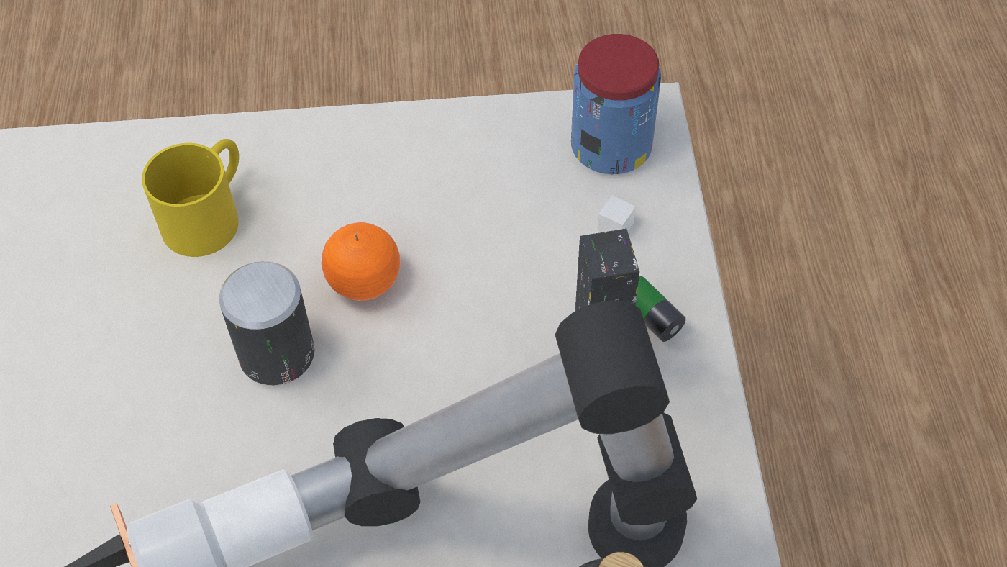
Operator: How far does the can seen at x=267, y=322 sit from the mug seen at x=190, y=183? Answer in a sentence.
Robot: I'd say 0.27 m.
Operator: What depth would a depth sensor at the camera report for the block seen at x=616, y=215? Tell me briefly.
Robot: Roughly 1.36 m from the viewpoint.
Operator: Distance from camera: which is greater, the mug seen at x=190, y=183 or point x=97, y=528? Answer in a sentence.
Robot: My answer is the mug seen at x=190, y=183.
